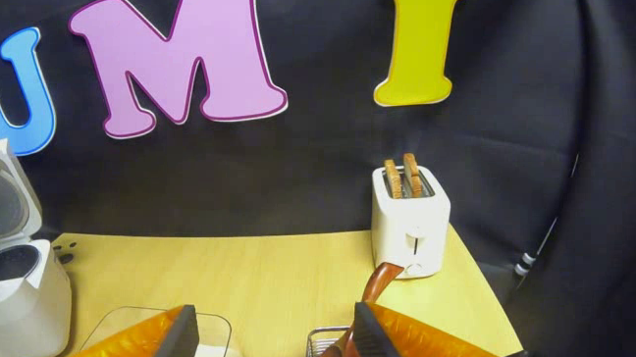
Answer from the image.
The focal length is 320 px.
**Question:** Which is farther out, the wooden table near (271, 279) or pixel (413, 227)?
(A) pixel (413, 227) (B) the wooden table near (271, 279)
**Answer:** B

**Question:** Guess how far pixel (301, 262) is from the lens.
(A) 45.1 centimetres (B) 63.2 centimetres (C) 32.2 centimetres (D) 88.5 centimetres
**Answer:** B

**Question:** the depth at pixel (34, 309)?
(A) 28.4 centimetres (B) 2.7 centimetres (C) 13.0 centimetres (D) 5.9 centimetres
**Answer:** A

**Question:** how far pixel (413, 227) from the wooden table near (271, 279)
(A) 61.4 centimetres (B) 29.5 centimetres
**Answer:** B

**Question:** Find the depth of pixel (497, 87).
(A) 54.0 centimetres (B) 110.4 centimetres
**Answer:** A

**Question:** For this photo, is pixel (256, 65) or pixel (374, 259) closer to the camera?
(A) pixel (374, 259) (B) pixel (256, 65)
**Answer:** B

